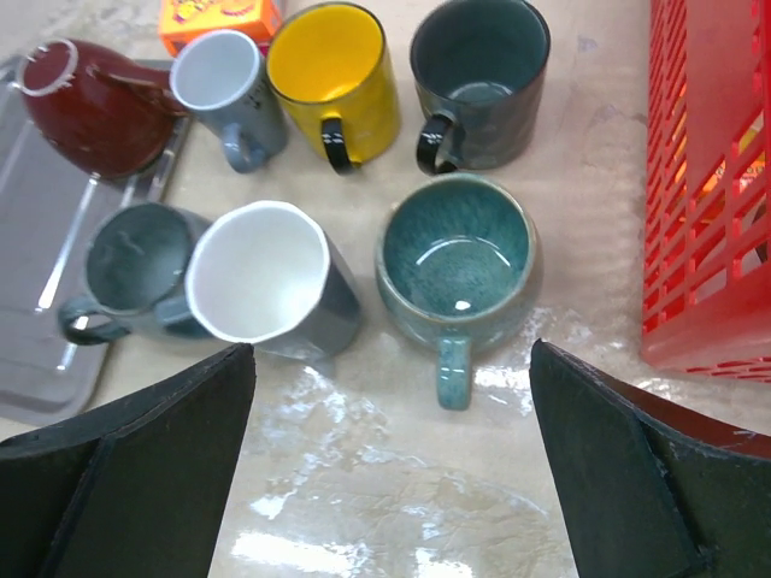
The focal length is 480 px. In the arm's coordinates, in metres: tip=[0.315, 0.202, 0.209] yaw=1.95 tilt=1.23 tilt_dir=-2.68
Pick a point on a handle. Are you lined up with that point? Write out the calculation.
Handle: pixel (453, 379)
Going straight down, the gripper lands at: (441, 404)
Offset right in the picture ~ 0.008 m
Offset up in the picture ~ 0.013 m
Picture right, in the arm's axes = (cos(yaw), sin(yaw)) = (cos(1.95), sin(1.95)) = (-0.370, 0.929)
Picture up, in the arm's axes = (-sin(yaw), cos(yaw)) = (-0.929, -0.370)
Move = offset right * picture right + offset up * picture up = 0.008 * (-0.370, 0.929) + 0.013 * (-0.929, -0.370) = (-0.015, 0.003) m
New position = tip + move = (0.315, 0.202) + (-0.015, 0.003) = (0.300, 0.205) m
Length of the move = sqrt((-0.015)**2 + 0.003**2) = 0.015 m
Lined up (within 0.02 m)? 0.015 < 0.02, so yes
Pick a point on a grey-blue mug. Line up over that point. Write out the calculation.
Grey-blue mug: pixel (218, 77)
Going straight down, the gripper lands at: (441, 404)
Offset right in the picture ~ -0.160 m
Offset up in the picture ~ 0.245 m
Picture right, in the arm's axes = (cos(yaw), sin(yaw)) = (cos(1.95), sin(1.95)) = (-0.370, 0.929)
Picture up, in the arm's axes = (-sin(yaw), cos(yaw)) = (-0.929, -0.370)
Move = offset right * picture right + offset up * picture up = -0.160 * (-0.370, 0.929) + 0.245 * (-0.929, -0.370) = (-0.168, -0.239) m
New position = tip + move = (0.315, 0.202) + (-0.168, -0.239) = (0.147, -0.037) m
Length of the move = sqrt((-0.168)**2 + (-0.239)**2) = 0.292 m
Lined up already (within 0.02 m)? 0.292 >= 0.02, so no
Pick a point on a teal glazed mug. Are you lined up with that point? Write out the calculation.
Teal glazed mug: pixel (459, 261)
Going straight down, the gripper lands at: (441, 404)
Offset right in the picture ~ 0.011 m
Offset up in the picture ~ 0.108 m
Picture right, in the arm's axes = (cos(yaw), sin(yaw)) = (cos(1.95), sin(1.95)) = (-0.370, 0.929)
Picture up, in the arm's axes = (-sin(yaw), cos(yaw)) = (-0.929, -0.370)
Move = offset right * picture right + offset up * picture up = 0.011 * (-0.370, 0.929) + 0.108 * (-0.929, -0.370) = (-0.104, -0.030) m
New position = tip + move = (0.315, 0.202) + (-0.104, -0.030) = (0.211, 0.172) m
Length of the move = sqrt((-0.104)**2 + (-0.030)**2) = 0.108 m
Lined up (within 0.02 m)? 0.108 >= 0.02, so no
